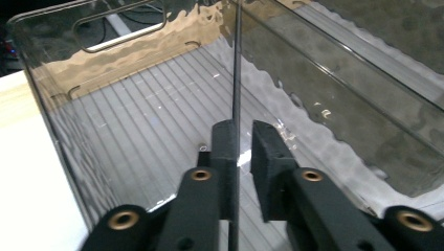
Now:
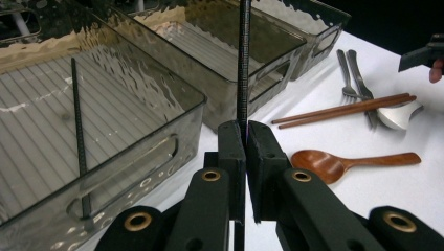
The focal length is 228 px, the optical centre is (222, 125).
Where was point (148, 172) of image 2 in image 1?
out of view
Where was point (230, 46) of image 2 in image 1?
[384, 40]
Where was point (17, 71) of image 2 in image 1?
[138, 75]
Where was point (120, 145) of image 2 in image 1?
hidden
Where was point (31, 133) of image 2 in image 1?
[167, 166]
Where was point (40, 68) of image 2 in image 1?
[161, 70]
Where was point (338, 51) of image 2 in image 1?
out of view
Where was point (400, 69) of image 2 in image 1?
out of view
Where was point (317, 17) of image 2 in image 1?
out of view
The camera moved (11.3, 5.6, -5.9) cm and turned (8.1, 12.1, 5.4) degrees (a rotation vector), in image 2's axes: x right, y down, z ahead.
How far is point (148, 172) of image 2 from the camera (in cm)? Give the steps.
In image 1: out of view, so can't triangulate
Depth ≈ 18.7 cm
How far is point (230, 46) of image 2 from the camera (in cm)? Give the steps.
In image 1: (384, 40)
Lens distortion: small
Without the rotation = (384, 40) rotated by (-8.1, -12.1, -5.4) degrees = (310, 72)
Disparity in x = 310 - 230 = 80 px
Pixels from centre = 310 - 222 = 88 px
Depth = (focal length * move right - pixels from centre * move ahead) / disparity = (228 * 11.3 - 88 * (-5.9)) / 80 = (2576.4 - (-519.2)) / 80 = 3095.6 / 80 = 38.7 cm
